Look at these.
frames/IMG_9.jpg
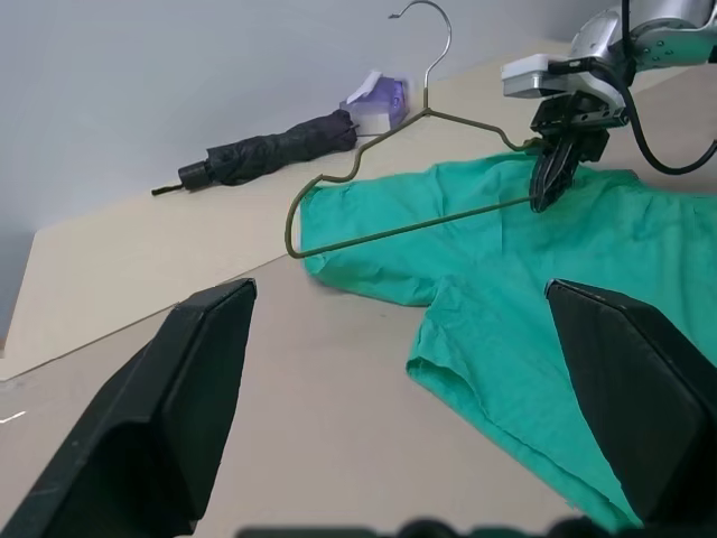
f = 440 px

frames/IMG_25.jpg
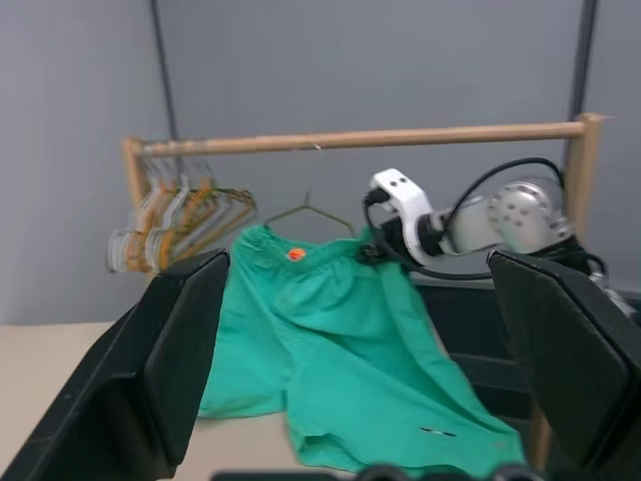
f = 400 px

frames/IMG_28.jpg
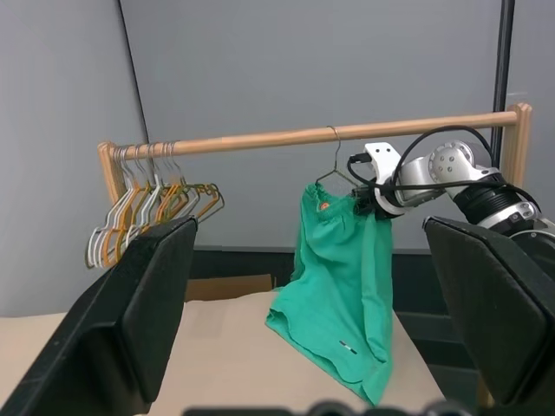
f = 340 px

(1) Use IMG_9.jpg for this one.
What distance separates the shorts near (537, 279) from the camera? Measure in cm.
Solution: 39.4 centimeters.
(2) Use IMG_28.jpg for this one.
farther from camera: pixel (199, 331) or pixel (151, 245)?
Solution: Pixel (199, 331).
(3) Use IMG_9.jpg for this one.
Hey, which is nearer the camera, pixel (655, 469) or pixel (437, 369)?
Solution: Pixel (655, 469).
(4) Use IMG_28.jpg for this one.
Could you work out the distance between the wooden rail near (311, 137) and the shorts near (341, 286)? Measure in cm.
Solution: 26.6 centimeters.
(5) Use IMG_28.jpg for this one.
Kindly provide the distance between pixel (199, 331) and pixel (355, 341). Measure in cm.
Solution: 26.5 centimeters.
